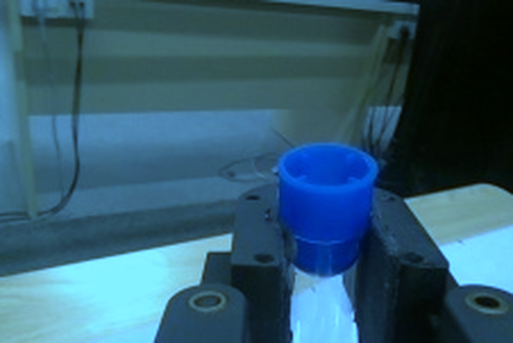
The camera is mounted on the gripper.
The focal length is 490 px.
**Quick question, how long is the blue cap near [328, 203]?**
approx. 2.6cm

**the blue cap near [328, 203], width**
approx. 1.8cm

